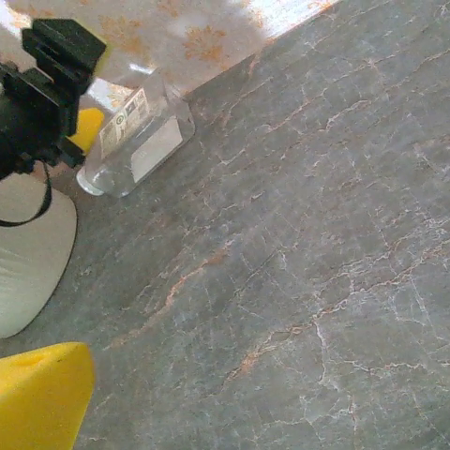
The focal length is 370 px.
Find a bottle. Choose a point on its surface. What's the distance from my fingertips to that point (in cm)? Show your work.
Where the fingertips would meet: at (275, 359), depth ~ 9.3 cm
Bottle: at (152, 124), depth ~ 39.6 cm
Ahead = object depth - fingertip depth = 39.6 - 9.3 = 30.3 cm
Right of the fingertips ~ -13.2 cm
Down from the fingertips ~ -14.1 cm
Total distance = sqrt(ahead**2 + right**2 + down**2) = sqrt(30.3**2 + (-13.2)**2 + (-14.1)**2) = 35.9 cm
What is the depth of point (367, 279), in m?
0.24
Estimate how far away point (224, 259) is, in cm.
32.5
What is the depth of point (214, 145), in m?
0.40
